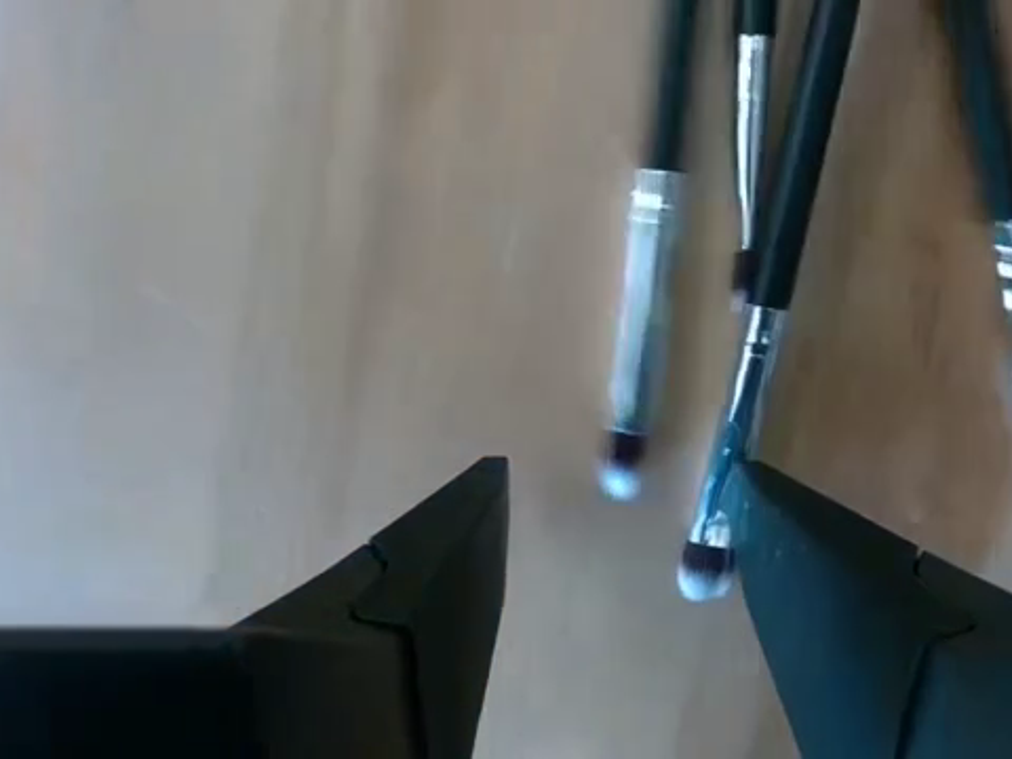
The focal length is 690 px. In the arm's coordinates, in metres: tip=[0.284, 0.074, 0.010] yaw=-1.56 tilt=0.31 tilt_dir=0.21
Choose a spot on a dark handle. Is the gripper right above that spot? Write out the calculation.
Dark handle: pixel (816, 91)
Where the gripper would land: (623, 500)
Gap right in the image: about 0.028 m
Gap up in the image: about 0.062 m
Image right, in the arm's axes = (cos(yaw), sin(yaw)) = (cos(-1.56), sin(-1.56)) = (0.011, -1.000)
Image up, in the arm's axes = (-sin(yaw), cos(yaw)) = (1.000, 0.011)
Move = gap right * image right + gap up * image up = 0.028 * (0.011, -1.000) + 0.062 * (1.000, 0.011) = (0.062, -0.027) m
New position = tip + move = (0.284, 0.074) + (0.062, -0.027) = (0.346, 0.047) m
Length of the move = sqrt(0.062^2 + (-0.027)^2) = 0.068 m
Lined up (within 0.02 m)? 0.068 >= 0.02, so no
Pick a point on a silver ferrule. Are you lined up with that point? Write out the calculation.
Silver ferrule: pixel (652, 218)
Where the gripper would land: (623, 500)
Gap right in the image: about 0.004 m
Gap up in the image: about 0.045 m
Image right, in the arm's axes = (cos(yaw), sin(yaw)) = (cos(-1.56), sin(-1.56)) = (0.011, -1.000)
Image up, in the arm's axes = (-sin(yaw), cos(yaw)) = (1.000, 0.011)
Move = gap right * image right + gap up * image up = 0.004 * (0.011, -1.000) + 0.045 * (1.000, 0.011) = (0.045, -0.004) m
New position = tip + move = (0.284, 0.074) + (0.045, -0.004) = (0.329, 0.070) m
Length of the move = sqrt(0.045^2 + (-0.004)^2) = 0.045 m
Lined up (within 0.02 m)? 0.045 >= 0.02, so no
